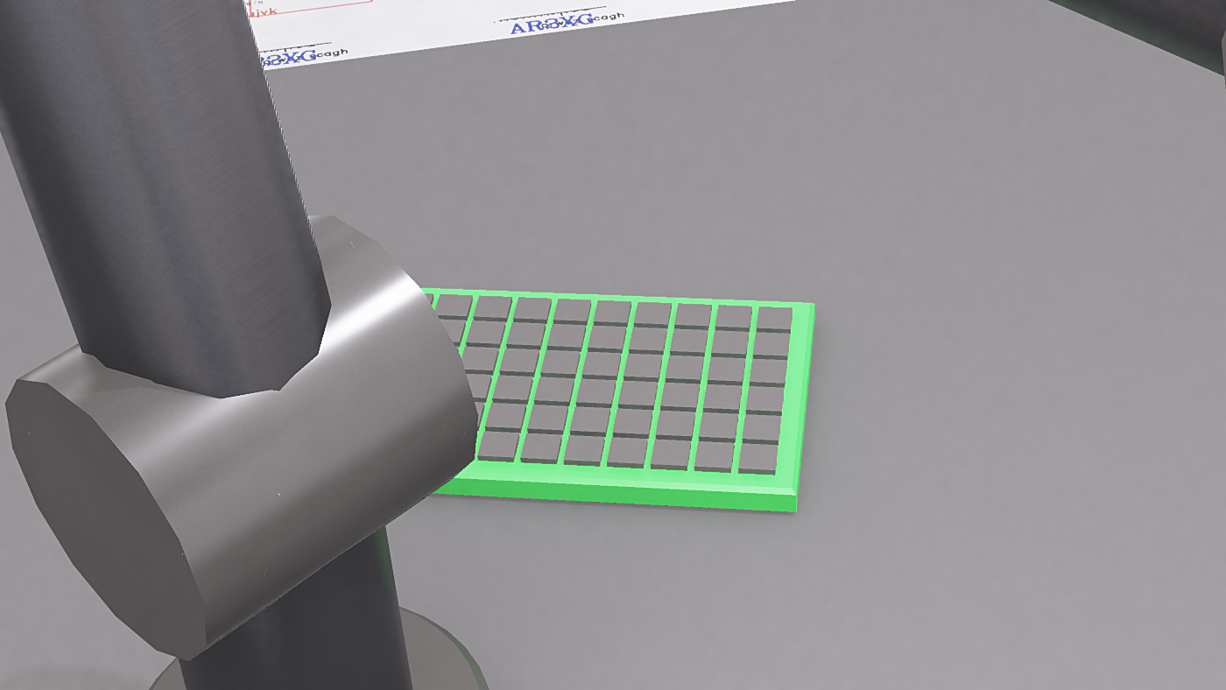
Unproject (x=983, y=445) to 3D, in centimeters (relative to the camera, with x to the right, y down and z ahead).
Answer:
(16.4, 4.4, 98.5)

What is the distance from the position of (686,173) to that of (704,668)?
0.341 m

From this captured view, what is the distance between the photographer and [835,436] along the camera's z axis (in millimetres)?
995

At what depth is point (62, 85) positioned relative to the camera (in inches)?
24.84

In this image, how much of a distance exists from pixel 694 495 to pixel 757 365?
8.1 centimetres

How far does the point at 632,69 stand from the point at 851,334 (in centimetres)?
25.7

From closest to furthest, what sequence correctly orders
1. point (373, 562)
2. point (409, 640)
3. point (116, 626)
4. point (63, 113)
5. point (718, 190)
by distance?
point (63, 113)
point (373, 562)
point (409, 640)
point (116, 626)
point (718, 190)

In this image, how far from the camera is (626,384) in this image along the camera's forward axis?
1.004 metres

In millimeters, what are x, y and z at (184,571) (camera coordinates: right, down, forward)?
(-131, 69, 681)

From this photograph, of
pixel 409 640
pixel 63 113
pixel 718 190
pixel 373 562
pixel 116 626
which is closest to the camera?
pixel 63 113

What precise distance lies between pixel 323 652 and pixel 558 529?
0.214 meters

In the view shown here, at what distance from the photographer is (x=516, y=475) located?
0.967 m

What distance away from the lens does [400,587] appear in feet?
3.076

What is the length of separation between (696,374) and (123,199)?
0.403 metres

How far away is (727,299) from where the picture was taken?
1.051m

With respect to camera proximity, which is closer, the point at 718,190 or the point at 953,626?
the point at 953,626

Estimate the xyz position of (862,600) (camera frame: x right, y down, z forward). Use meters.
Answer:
(0.102, 0.105, 0.918)

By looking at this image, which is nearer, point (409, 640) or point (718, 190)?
point (409, 640)

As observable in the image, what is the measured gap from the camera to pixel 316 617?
0.750 m

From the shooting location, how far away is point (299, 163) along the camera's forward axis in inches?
46.53

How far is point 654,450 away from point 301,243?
1.008 ft

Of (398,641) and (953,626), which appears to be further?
(953,626)

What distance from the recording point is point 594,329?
1035 mm
